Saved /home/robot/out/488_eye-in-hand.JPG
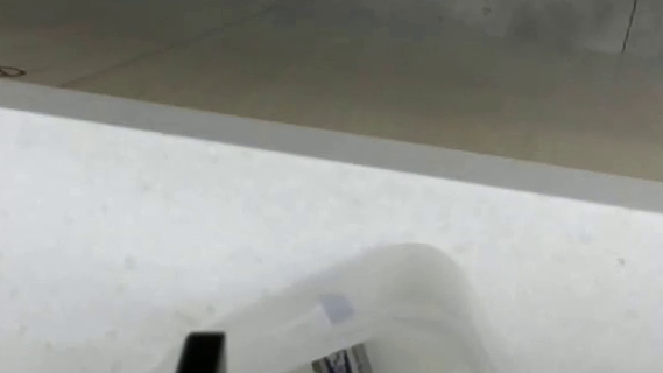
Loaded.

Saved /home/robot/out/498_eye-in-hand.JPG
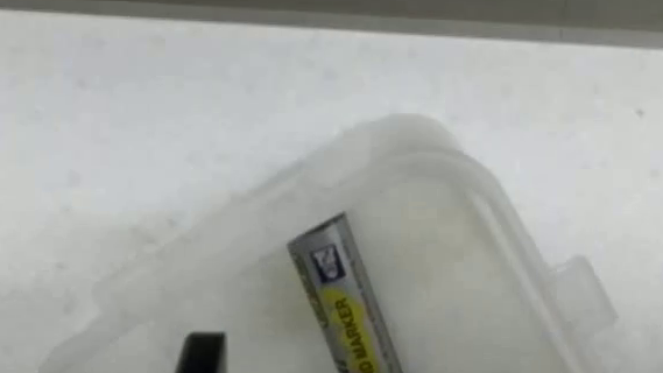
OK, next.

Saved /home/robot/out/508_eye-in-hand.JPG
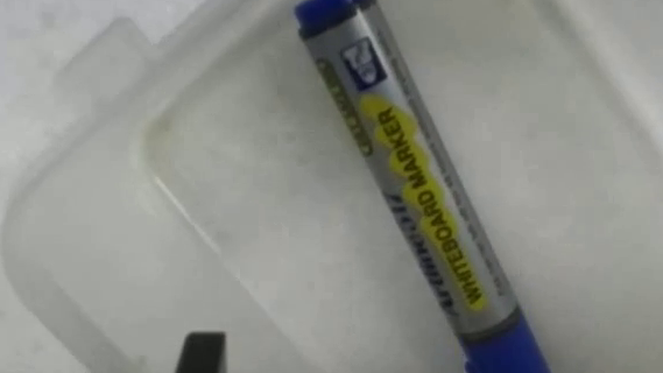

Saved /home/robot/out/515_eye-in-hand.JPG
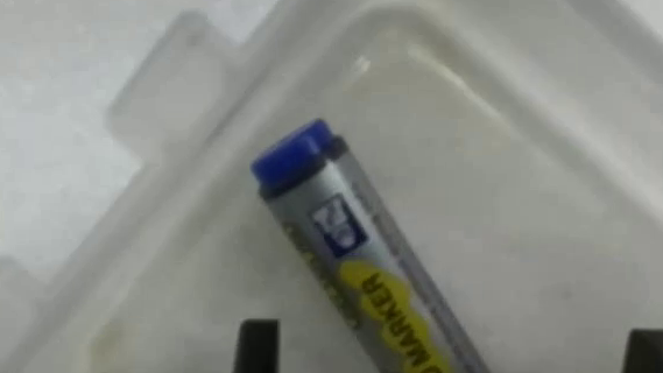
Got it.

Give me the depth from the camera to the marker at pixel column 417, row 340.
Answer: Estimated at 160 millimeters.
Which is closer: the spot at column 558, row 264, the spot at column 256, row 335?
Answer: Closer: the spot at column 256, row 335
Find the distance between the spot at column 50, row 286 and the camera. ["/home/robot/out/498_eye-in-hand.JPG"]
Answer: I'd say 266 millimeters.
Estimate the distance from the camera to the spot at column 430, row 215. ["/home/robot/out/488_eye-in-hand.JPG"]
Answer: Roughly 280 millimeters.
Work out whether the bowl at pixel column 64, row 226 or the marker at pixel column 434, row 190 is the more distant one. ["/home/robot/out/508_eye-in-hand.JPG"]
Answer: The bowl is deeper.
